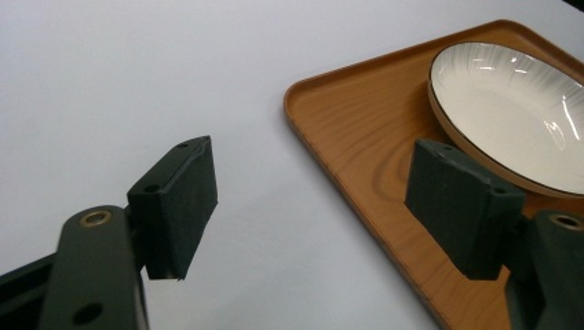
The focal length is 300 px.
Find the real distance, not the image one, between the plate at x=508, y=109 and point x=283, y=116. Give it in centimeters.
Roughly 23.7cm
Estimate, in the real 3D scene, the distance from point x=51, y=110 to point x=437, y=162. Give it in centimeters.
Roughly 26.7cm
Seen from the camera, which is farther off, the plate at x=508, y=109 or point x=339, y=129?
The plate at x=508, y=109
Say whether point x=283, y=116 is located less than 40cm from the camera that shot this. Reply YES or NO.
YES
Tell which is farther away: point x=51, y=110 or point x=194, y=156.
Point x=51, y=110
